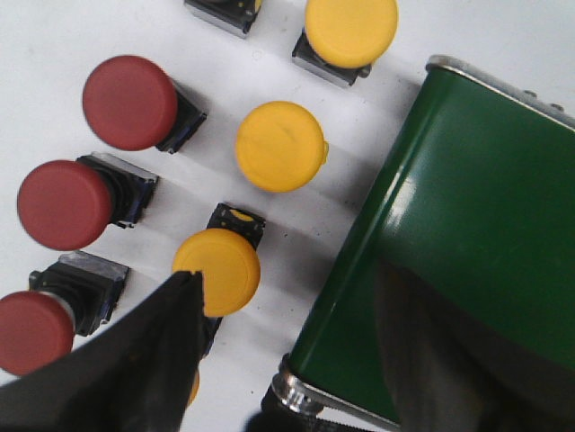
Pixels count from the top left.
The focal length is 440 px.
<question>Can the hand, opened 9 centimeters, get around the yellow button at [280, 144]? (Y/N)</question>
<answer>Y</answer>
<question>how wide the red round cap at [128, 98] is (centimeters)? Round it. Answer in a sentence.</question>
<answer>The real-world width of the red round cap at [128, 98] is close to 4 centimeters.</answer>
<question>Estimate how far from the lens the yellow button at [280, 144] is. [centimeters] Round it. Answer in a sentence.</question>
<answer>The yellow button at [280, 144] lies at roughly 19 centimeters from the camera.</answer>
<question>Roughly how far is the yellow button at [280, 144] from the red round cap at [128, 98] in the actual scene (centimeters)? Round it. Answer in a sentence.</question>
<answer>In the real scene, the yellow button at [280, 144] and the red round cap at [128, 98] are separated by 6 centimeters, point to point.</answer>
